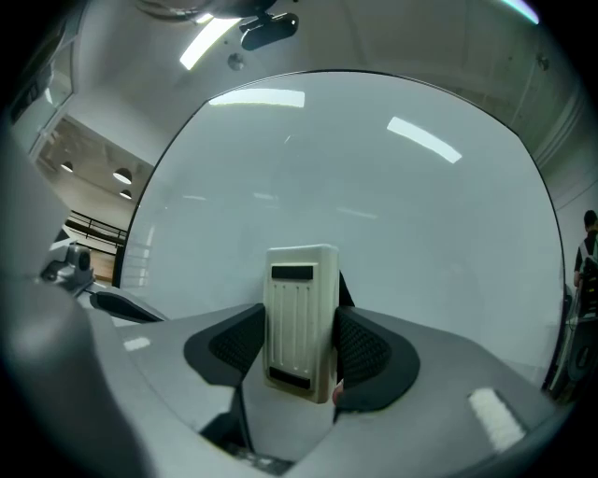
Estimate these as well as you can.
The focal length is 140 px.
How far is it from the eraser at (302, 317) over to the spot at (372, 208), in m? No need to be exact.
~0.14 m

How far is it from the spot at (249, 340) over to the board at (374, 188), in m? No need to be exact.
~0.19 m

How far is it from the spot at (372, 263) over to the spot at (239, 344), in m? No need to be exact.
~0.13 m

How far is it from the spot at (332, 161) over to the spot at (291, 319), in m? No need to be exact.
~0.19 m

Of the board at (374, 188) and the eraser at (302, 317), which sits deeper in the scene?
I think the board.

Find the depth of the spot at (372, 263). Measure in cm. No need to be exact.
14 cm from the camera.

